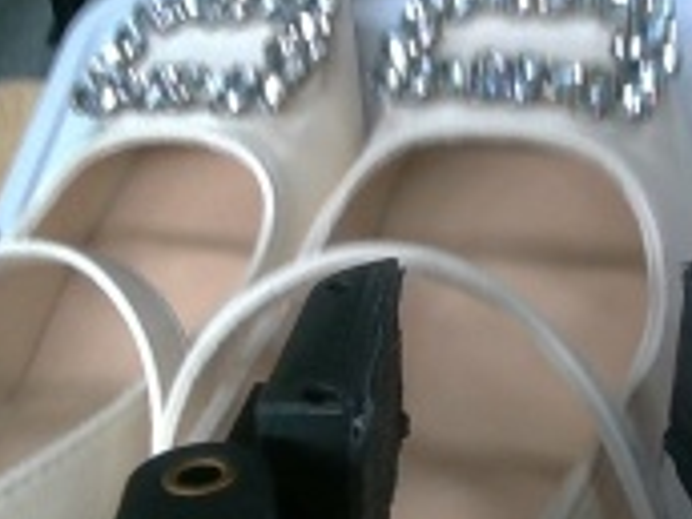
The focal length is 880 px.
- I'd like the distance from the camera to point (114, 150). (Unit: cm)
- 19.2 cm.
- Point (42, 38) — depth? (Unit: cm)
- 150.5 cm.
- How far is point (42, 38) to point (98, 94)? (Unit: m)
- 1.414 m.
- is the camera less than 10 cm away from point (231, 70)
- No.
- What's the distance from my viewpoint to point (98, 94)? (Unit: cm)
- 19.8 cm.
